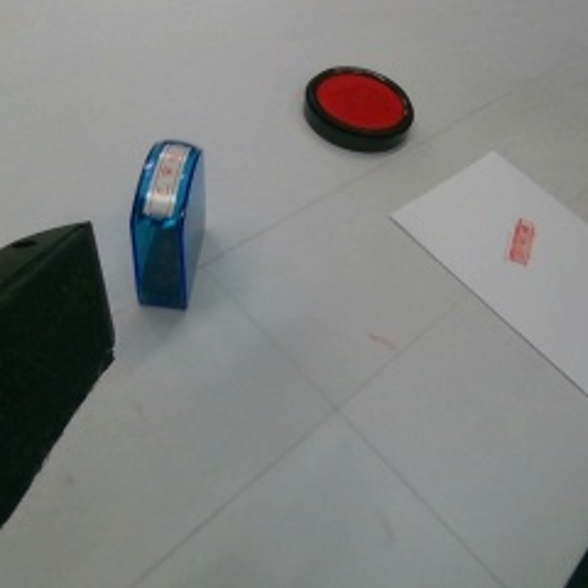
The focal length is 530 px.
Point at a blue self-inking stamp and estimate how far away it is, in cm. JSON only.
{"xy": [167, 214], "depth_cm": 19.4}
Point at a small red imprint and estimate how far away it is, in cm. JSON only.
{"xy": [518, 253], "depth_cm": 29.6}
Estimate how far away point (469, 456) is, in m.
0.221
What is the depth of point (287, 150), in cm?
30.7
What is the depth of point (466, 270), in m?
0.281
